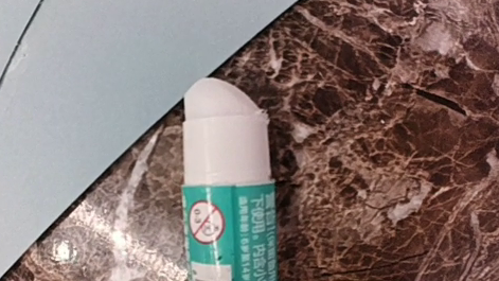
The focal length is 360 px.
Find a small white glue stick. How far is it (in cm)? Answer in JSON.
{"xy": [229, 190], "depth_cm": 8.0}
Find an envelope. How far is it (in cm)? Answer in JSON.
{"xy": [116, 3], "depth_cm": 10.9}
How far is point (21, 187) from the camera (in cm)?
11.6
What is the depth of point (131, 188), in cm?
10.9
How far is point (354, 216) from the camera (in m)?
0.10
